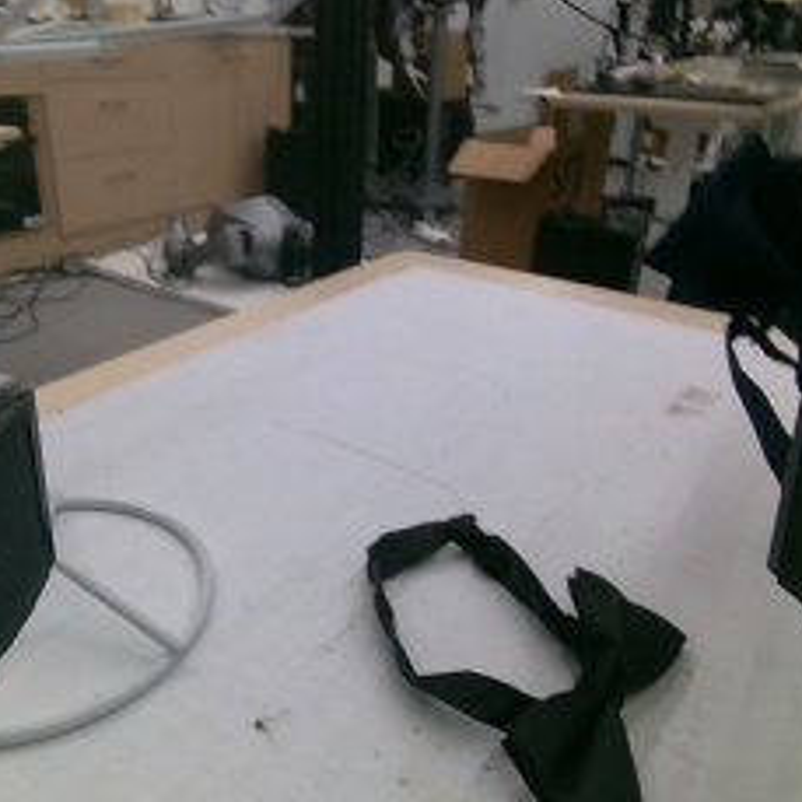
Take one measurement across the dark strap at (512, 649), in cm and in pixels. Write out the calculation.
Physical size ≈ 11.2 cm
Endpoints: (369, 554), (622, 723)
Size in the image = √((622 - 369)² + (723 - 554)²) = 304 px
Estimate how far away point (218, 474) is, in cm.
39.3
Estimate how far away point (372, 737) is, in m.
0.248
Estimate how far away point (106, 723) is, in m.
0.253
